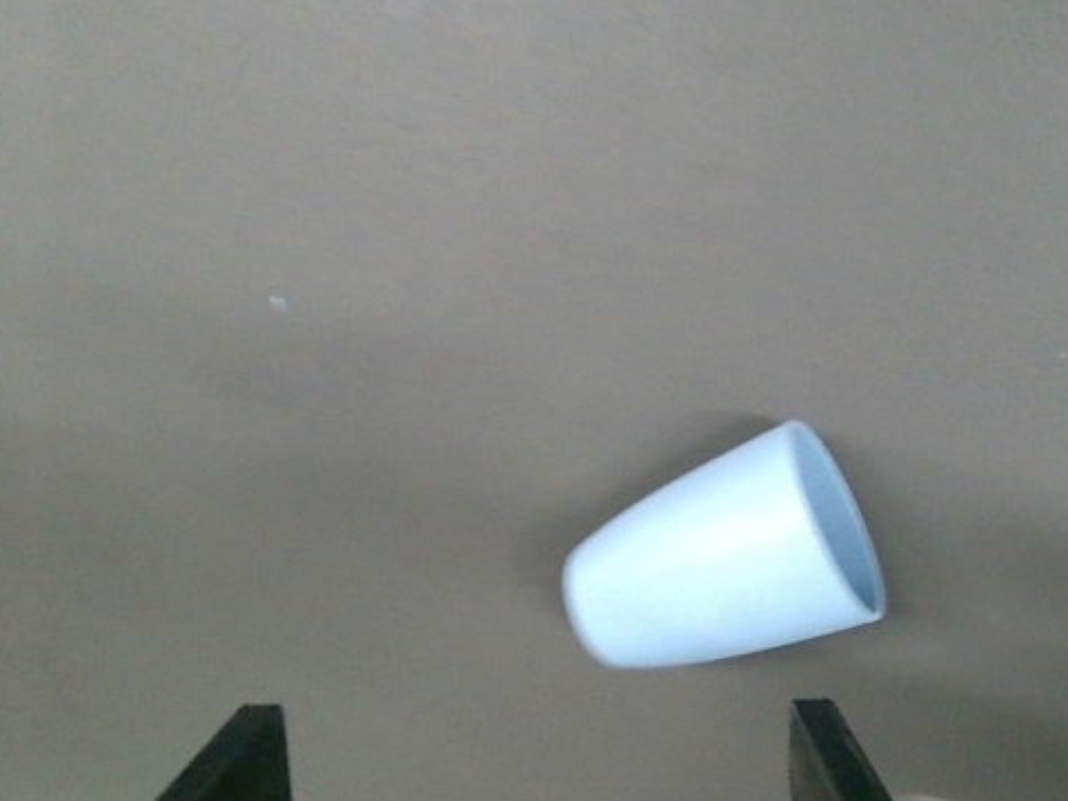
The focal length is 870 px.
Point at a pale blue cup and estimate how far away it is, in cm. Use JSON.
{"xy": [746, 557], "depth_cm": 29.5}
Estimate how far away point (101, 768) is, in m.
0.495
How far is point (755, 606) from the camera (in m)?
0.299
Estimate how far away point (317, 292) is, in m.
0.398
